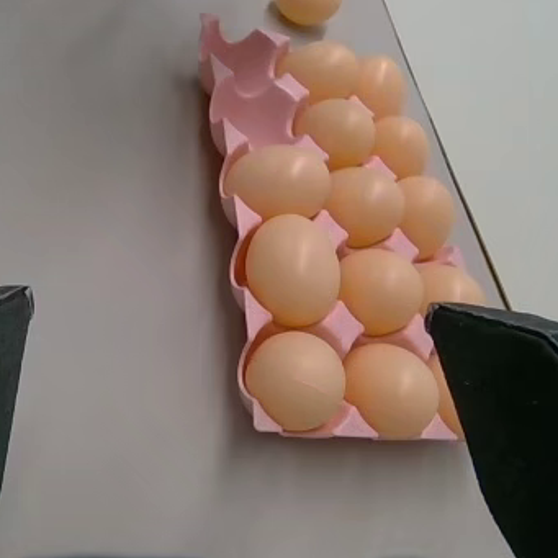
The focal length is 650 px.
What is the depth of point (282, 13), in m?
0.414
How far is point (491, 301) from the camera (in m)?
0.370
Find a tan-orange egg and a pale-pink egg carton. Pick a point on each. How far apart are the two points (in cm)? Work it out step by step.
Tan-orange egg: at (293, 372), depth ≈ 23.7 cm
Pale-pink egg carton: at (254, 102), depth ≈ 32.9 cm
Difference across the image ≈ 12.3 cm
Depth difference = 32.9 - 23.7 = 9.2 cm
Distance = √(difference across the image² + depth difference²) = √(12.3² + 9.2²) = 15.4 cm
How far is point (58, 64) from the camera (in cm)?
30.3
